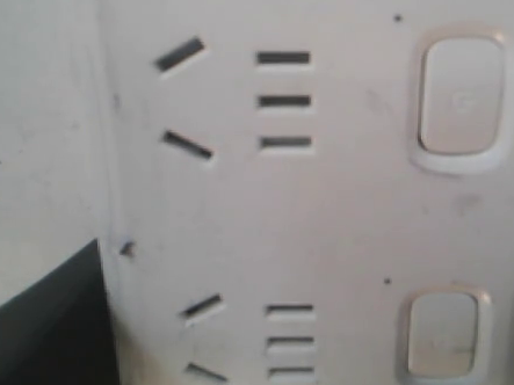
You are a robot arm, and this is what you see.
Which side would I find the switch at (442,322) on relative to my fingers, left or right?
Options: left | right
right
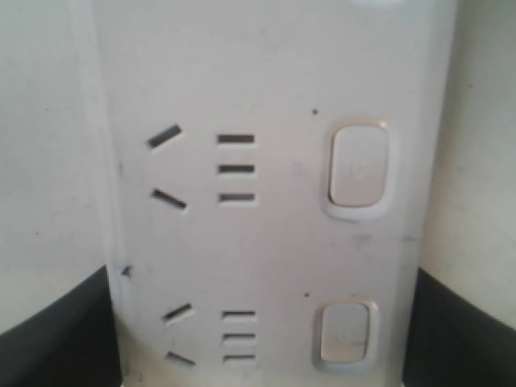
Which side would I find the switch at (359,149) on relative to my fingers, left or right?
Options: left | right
right
